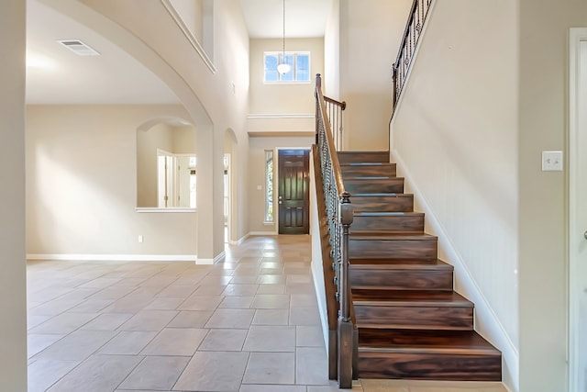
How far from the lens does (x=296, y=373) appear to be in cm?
200

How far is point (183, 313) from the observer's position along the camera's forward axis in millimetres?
2992

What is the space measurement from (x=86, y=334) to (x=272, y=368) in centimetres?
173

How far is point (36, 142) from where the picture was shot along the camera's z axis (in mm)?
5375

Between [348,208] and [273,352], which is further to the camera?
[273,352]

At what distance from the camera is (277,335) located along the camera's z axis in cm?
252

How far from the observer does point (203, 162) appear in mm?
4938

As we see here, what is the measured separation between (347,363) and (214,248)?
3572mm

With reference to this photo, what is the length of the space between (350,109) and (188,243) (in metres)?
3.73

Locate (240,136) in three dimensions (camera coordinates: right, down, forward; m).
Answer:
(-1.28, -1.45, 7.23)

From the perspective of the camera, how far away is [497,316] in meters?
1.95

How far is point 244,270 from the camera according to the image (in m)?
4.64

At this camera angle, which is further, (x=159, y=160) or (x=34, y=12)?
(x=159, y=160)

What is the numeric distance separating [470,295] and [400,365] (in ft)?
2.60

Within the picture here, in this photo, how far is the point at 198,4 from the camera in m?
4.67

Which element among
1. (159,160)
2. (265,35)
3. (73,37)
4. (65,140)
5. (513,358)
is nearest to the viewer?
(513,358)

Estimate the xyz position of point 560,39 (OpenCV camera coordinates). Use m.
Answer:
(1.56, -0.91, 1.73)

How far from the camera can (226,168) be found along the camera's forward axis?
27.6 feet

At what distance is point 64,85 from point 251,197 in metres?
4.92

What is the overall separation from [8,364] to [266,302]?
220cm

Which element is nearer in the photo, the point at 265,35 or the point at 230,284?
the point at 230,284

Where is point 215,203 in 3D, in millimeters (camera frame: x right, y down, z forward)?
(-1337, 125, 5070)

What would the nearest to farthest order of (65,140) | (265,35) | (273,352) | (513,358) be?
(513,358)
(273,352)
(65,140)
(265,35)
